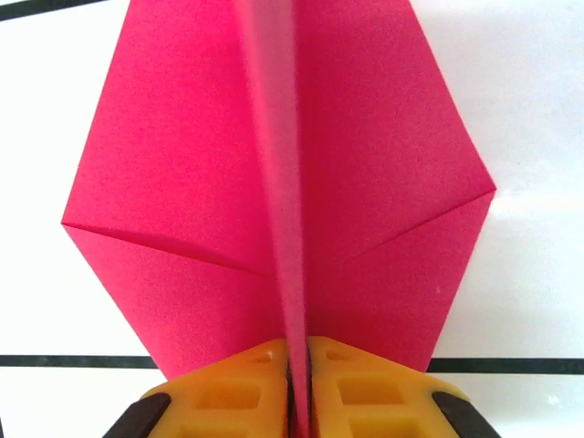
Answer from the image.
(1) How far are the pincers' tips from the wings @ 174,210? Give it in centimeters. Number only.
Solution: 4.9
